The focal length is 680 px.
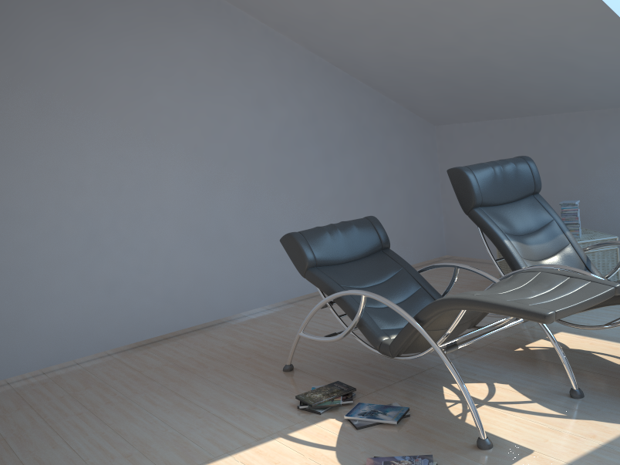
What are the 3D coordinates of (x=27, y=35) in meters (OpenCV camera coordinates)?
(-2.06, -1.44, 5.06)

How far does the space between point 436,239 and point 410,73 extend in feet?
6.84

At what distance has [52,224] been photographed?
5237 millimetres

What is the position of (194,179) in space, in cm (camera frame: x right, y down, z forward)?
(-98, -46, 588)

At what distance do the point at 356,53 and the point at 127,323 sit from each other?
3104 millimetres

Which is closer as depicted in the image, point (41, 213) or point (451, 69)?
point (41, 213)

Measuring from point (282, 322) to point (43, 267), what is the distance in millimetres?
1949

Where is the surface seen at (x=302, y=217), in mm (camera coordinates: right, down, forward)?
(-69, -141, 6545)

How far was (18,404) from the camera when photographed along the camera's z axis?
4667 millimetres

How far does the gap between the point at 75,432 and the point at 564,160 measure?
4.68 meters

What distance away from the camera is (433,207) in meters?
7.55

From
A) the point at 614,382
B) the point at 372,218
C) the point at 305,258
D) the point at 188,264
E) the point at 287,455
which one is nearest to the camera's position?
the point at 287,455

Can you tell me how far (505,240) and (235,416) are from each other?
197 centimetres

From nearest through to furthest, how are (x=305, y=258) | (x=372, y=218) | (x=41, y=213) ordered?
(x=305, y=258) → (x=372, y=218) → (x=41, y=213)

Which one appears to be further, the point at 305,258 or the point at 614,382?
the point at 305,258

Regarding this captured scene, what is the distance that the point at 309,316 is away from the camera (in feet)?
14.2

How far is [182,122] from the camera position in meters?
5.79

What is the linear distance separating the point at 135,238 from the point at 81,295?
0.61 metres

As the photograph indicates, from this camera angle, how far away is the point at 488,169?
4510 mm

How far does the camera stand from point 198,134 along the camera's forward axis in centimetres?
588

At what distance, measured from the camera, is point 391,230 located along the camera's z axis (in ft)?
23.6

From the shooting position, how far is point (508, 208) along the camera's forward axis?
4.57 m

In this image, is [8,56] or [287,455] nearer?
[287,455]
